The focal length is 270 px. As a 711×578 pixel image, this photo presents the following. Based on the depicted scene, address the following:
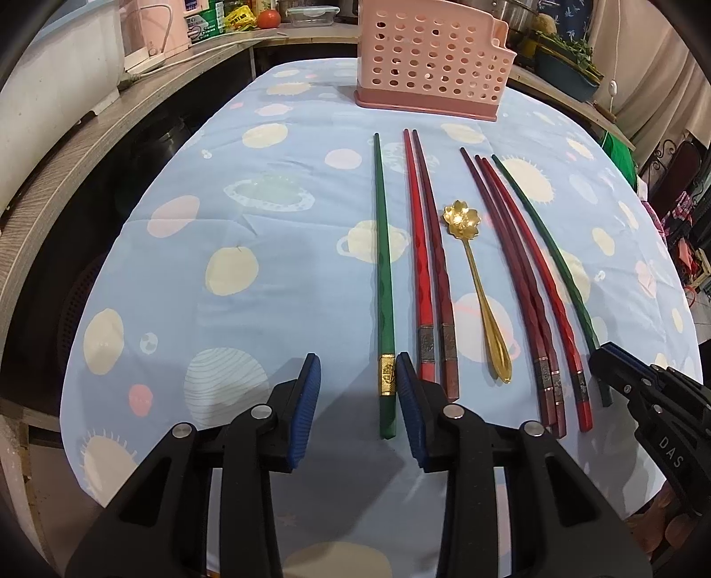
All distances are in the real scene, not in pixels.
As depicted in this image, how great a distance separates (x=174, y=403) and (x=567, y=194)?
36.2cm

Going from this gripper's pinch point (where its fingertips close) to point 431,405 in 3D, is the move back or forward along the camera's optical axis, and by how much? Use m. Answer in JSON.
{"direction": "back", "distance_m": 0.050}

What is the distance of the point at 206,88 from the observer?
1.240 feet

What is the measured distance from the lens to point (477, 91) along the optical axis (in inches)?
9.35

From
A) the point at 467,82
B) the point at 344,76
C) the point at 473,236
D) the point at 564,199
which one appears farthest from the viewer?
the point at 344,76

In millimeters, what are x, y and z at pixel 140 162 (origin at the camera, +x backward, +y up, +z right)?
(-339, 229, -391)

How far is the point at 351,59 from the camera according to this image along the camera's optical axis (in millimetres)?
384

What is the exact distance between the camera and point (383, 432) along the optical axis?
0.359ft

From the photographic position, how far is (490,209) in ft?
0.597

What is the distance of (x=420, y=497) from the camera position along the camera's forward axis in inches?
3.79

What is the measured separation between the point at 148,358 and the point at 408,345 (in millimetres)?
146

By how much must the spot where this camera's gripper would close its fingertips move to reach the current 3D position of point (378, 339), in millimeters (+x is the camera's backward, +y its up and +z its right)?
(-3, 10, 11)

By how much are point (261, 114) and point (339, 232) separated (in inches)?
7.96

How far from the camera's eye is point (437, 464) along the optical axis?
0.063 meters

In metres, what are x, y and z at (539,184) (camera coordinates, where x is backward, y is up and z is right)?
(-0.209, 0.102, 0.178)

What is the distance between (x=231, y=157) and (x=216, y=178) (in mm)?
31

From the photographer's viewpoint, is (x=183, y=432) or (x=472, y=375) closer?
(x=183, y=432)

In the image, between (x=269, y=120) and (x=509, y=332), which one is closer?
(x=509, y=332)

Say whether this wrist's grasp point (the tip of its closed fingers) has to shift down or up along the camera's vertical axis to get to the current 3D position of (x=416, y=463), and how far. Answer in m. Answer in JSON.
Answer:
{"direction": "down", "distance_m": 0.045}

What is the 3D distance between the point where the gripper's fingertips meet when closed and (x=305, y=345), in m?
0.026

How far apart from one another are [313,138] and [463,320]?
0.642 feet

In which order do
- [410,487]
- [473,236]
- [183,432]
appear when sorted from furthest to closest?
[473,236]
[410,487]
[183,432]

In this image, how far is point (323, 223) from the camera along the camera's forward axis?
168 millimetres

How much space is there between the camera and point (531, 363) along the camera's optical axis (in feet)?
0.422

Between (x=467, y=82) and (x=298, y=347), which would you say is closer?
(x=298, y=347)

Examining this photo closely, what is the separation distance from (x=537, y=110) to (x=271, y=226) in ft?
1.670

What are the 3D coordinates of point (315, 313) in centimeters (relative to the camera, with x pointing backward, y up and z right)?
(-13.9, -1.3, -2.1)
